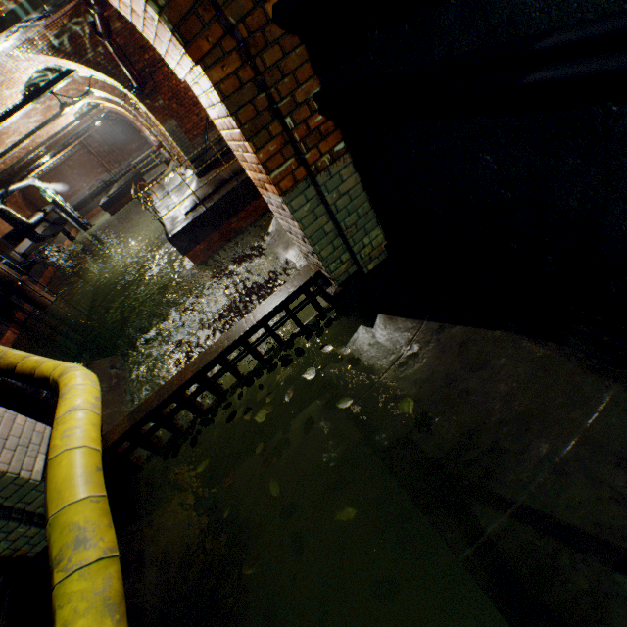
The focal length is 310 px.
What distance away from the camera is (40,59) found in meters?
7.48

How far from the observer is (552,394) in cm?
193

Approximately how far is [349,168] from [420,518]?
8.86 ft

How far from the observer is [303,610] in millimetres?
2133

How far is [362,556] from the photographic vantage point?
2.17m

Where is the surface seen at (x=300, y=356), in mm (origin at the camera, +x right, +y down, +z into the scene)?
(-142, 458, 3367)

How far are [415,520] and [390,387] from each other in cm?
97

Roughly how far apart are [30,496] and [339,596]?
109 inches

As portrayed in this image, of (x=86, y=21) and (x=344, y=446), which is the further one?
(x=86, y=21)

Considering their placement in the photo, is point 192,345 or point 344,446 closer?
point 344,446

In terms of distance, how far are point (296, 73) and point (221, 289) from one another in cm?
931

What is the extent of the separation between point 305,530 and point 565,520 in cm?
172

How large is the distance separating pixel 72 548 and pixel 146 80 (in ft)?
37.0

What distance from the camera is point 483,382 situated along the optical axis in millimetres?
2248

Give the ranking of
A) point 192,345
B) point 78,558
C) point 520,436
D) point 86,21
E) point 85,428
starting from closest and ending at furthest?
1. point 520,436
2. point 78,558
3. point 85,428
4. point 192,345
5. point 86,21

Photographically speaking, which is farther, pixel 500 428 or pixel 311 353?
pixel 311 353

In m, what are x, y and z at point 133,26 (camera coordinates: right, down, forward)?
(-4.64, -7.40, 8.09)

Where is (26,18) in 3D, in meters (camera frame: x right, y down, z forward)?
(-4.37, -4.51, 4.79)

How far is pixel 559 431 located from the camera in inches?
72.9

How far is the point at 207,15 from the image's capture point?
74.6 inches

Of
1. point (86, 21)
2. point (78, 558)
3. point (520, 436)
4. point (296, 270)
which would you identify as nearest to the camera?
point (520, 436)

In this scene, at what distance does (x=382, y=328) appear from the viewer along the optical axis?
10.1ft

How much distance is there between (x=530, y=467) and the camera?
1888 mm
